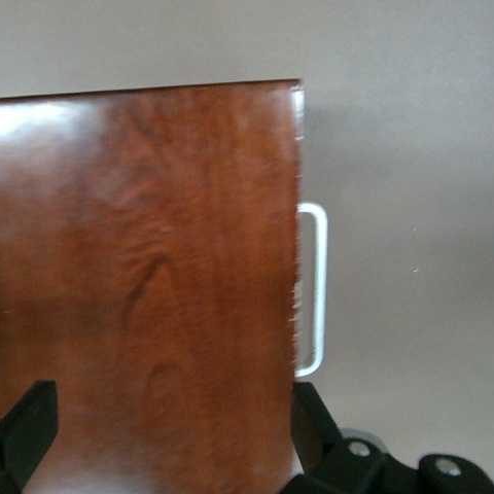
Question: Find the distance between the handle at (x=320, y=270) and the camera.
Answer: 515 mm

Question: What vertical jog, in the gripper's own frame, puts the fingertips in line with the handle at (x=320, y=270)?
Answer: up 7 mm

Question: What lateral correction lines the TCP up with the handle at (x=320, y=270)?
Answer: right 167 mm

